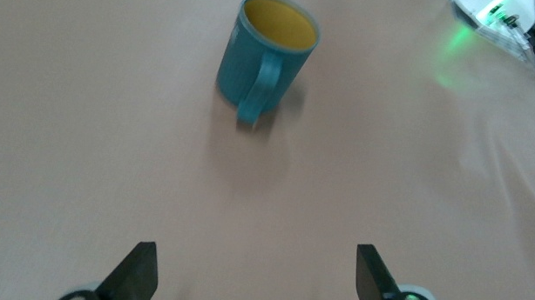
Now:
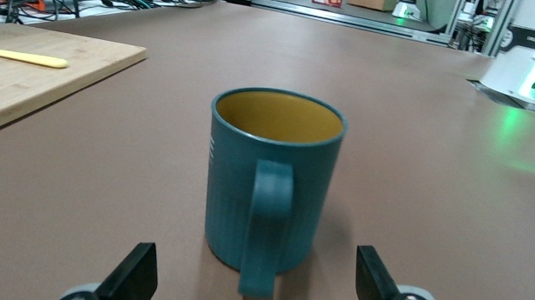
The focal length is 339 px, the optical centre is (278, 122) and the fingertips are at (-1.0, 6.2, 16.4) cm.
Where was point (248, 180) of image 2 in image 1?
[257, 63]
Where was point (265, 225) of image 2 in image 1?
[261, 90]
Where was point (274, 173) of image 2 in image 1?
[271, 62]
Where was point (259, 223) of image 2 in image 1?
[258, 89]
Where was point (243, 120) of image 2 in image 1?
[256, 17]
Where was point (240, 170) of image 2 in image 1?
[252, 54]
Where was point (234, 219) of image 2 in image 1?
[241, 78]
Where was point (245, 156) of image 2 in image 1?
[257, 48]
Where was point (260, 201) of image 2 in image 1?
[261, 78]
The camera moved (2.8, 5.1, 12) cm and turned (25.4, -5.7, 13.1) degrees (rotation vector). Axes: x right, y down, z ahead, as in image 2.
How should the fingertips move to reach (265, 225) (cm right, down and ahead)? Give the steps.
Match in image 1: (261, 90)
Lens distortion: small
With the camera's turn undone = (261, 90) rotated by (-25.4, 5.7, -13.1) degrees = (306, 245)
Parallax in x = 306 − 265 = 41 px
Pixels from centre = 306 − 278 = 28 px
Depth = (focal length × move right − pixels from centre × move ahead) ÷ parallax = (339 × 2.8 − 28 × 12) ÷ 41 = (949.2 − 336) ÷ 41 = 613.2 ÷ 41 = 15.0 cm
Right of the camera = (x − centre x) × depth ÷ focal length = (265 − 278) × 15.0 ÷ 339 = -0.6 cm
Down from the camera = (y − centre y) × depth ÷ focal length = (225 − 122) × 15.0 ÷ 339 = 4.6 cm
From the fingertips = (right, down, depth) − fingertips = (-0.6, 4.6, 15.0) − (-1.0, 6.2, 16.4) = (0.4, -1.6, -1.4) cm
Is that point where the fingertips would close? maybe
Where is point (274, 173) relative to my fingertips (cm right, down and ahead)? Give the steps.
Match in image 1: (271, 62)
Lens distortion: small
With the camera's turn undone = (271, 62) rotated by (-25.4, 5.7, -13.1) degrees = (309, 213)
Parallax in y = 213 − 173 = 40 px
Pixels from centre = 213 − 122 = 91 px
Depth = (focal length × move down − pixels from centre × move ahead) ÷ parallax = (339 × 5.1 − 91 × 12) ÷ 40 = (1728.9 − 1092) ÷ 40 = 636.9 ÷ 40 = 15.9 cm
Right of the camera = (x − centre x) × depth ÷ focal length = (274 − 278) × 15.9 ÷ 339 = -0.2 cm
Down from the camera = (y − centre y) × depth ÷ focal length = (173 − 122) × 15.9 ÷ 339 = 2.4 cm
From the fingertips = (right, down, depth) − fingertips = (-0.2, 2.4, 15.9) − (-1.0, 6.2, 16.4) = (0.8, -3.8, -0.5) cm
Is that point where the fingertips would close? no
